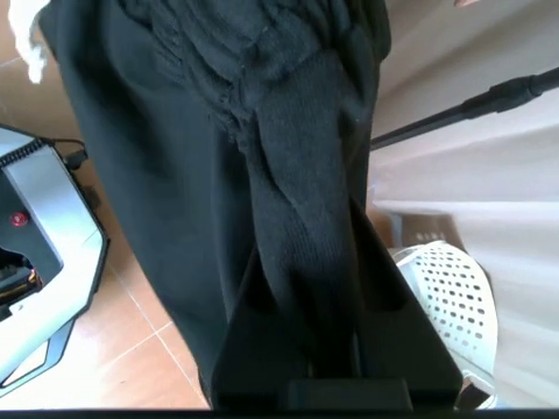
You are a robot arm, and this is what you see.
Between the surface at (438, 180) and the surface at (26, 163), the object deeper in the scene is the surface at (438, 180).
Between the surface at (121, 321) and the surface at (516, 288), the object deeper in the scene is the surface at (121, 321).
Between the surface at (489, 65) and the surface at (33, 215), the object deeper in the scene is the surface at (33, 215).
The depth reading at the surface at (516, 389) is 113.9 cm.
